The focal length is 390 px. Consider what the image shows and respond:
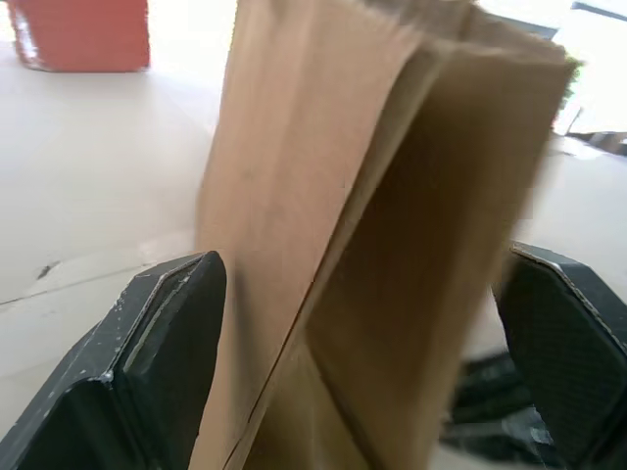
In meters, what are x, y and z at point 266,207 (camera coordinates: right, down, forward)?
(-0.012, -0.007, 0.094)

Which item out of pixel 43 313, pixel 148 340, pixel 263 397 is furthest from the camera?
pixel 43 313

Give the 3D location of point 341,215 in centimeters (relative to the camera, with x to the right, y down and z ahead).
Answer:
(0.4, -0.3, 6.3)

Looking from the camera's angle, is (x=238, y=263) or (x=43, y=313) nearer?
(x=238, y=263)

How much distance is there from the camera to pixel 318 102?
0.249 feet

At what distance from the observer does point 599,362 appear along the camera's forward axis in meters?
0.06

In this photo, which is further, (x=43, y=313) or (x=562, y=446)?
(x=43, y=313)

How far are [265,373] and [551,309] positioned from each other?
0.06 m

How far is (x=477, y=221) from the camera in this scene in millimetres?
74

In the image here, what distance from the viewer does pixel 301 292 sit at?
7.3 centimetres

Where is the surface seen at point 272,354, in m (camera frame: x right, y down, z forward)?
(-0.009, 0.025, 0.080)

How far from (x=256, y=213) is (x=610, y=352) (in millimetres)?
77

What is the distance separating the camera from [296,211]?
3.08 inches

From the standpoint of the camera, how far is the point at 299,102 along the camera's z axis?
8.5 cm

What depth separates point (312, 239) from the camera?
0.07 m

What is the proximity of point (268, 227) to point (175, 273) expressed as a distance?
2.4 cm

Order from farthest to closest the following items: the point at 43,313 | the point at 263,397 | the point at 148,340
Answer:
the point at 43,313 > the point at 263,397 > the point at 148,340

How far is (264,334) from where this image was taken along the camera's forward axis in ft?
0.28

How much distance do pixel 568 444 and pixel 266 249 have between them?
0.228ft

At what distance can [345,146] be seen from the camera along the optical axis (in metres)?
0.06

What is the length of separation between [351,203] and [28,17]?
16.30 inches

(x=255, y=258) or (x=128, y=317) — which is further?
(x=255, y=258)
